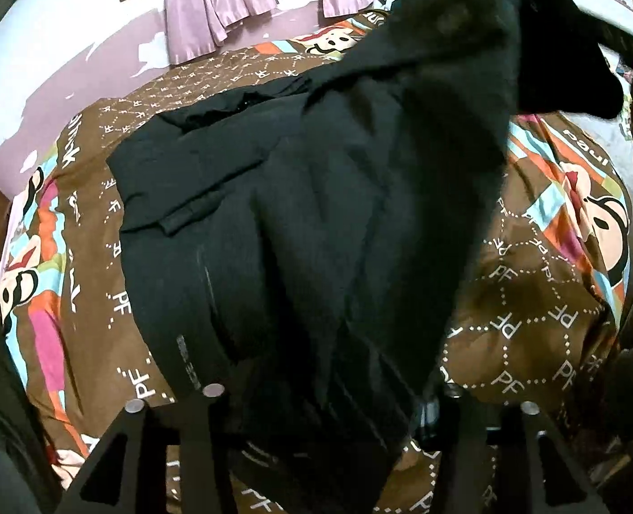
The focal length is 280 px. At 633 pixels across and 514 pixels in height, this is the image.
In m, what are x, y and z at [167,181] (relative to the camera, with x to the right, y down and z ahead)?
(-0.194, -0.099, 0.311)

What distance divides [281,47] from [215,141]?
0.792 metres

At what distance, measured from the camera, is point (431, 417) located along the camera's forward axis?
0.071m

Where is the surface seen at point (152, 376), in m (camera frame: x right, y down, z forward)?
(-0.164, 0.115, 0.219)

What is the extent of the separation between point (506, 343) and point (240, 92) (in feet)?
1.821

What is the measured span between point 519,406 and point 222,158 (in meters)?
0.367

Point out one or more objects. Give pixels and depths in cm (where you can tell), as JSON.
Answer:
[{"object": "patterned bedspread", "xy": [531, 305], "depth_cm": 24.5}, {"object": "large black garment", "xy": [249, 215]}]

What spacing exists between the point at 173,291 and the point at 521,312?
0.366 m

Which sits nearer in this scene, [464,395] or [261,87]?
[464,395]

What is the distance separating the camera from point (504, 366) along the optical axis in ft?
0.737

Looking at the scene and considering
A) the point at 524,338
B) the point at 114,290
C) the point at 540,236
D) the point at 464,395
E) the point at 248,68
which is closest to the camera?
the point at 464,395

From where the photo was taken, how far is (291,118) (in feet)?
1.121

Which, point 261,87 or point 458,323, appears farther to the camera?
point 261,87

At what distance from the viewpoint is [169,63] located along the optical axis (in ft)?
2.703

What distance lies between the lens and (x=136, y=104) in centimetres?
62.9

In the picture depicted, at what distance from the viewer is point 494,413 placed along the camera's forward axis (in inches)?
2.43

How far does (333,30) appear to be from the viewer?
922mm

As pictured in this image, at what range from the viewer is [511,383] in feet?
0.687
